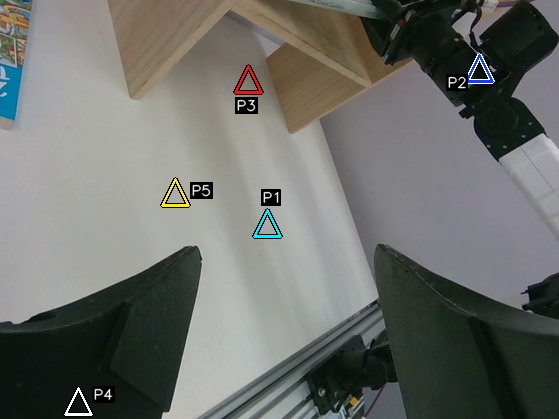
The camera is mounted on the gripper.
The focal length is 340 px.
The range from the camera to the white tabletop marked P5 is 48.8 centimetres.
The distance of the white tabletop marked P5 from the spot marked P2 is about 41.7 centimetres.
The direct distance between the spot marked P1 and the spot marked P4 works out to 55.5 centimetres.
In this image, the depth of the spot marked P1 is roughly 62.2 centimetres.
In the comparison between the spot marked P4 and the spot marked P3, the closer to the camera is the spot marked P4.
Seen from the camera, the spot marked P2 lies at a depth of 39.1 centimetres.
